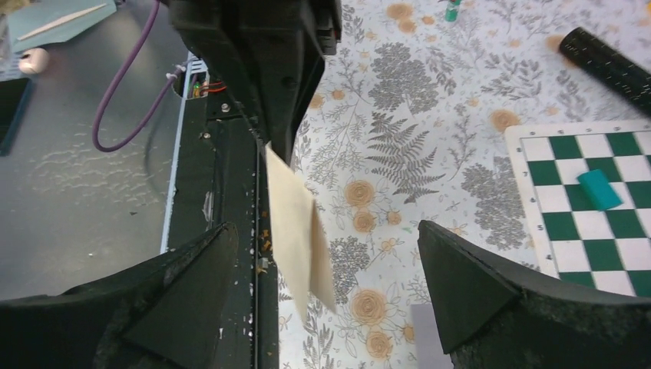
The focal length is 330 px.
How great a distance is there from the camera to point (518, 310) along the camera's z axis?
0.233 ft

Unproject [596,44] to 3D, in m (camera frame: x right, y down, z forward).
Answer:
(0.385, -0.205, 0.471)

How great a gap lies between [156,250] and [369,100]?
14.82 inches

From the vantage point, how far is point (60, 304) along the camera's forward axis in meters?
0.056

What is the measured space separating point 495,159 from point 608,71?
0.210m

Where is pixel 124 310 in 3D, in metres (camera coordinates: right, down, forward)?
(-0.043, 0.026, 0.069)

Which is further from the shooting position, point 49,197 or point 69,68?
point 69,68

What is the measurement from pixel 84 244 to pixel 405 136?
1.581ft

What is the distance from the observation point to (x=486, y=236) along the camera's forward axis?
411mm

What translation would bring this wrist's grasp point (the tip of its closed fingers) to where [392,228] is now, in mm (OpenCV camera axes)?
(83, 34, 279)

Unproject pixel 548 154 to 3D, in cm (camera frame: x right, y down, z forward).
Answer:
(29.9, -4.6, 44.8)

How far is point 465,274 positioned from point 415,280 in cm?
31.9

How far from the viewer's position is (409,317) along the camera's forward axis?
15.04 inches

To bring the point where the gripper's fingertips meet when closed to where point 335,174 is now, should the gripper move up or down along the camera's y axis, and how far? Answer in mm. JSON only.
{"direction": "up", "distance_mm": 38}

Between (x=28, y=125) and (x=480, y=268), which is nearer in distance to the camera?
(x=480, y=268)

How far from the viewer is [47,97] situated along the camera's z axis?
0.595 m

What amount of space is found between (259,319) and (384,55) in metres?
0.447

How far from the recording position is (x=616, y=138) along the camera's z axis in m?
0.446

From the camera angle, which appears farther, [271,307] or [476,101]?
[476,101]

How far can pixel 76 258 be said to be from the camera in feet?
1.490

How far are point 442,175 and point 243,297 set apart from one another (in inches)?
11.97

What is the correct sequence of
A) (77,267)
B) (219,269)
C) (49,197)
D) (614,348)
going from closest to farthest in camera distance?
(614,348), (219,269), (77,267), (49,197)

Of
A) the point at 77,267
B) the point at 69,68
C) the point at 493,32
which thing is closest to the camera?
the point at 77,267

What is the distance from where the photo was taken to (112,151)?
525 millimetres

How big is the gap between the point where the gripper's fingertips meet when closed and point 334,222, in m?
0.292

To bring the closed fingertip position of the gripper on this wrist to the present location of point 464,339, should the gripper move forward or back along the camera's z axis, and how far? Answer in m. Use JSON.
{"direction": "back", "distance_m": 0.049}

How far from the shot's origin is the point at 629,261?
38.0cm
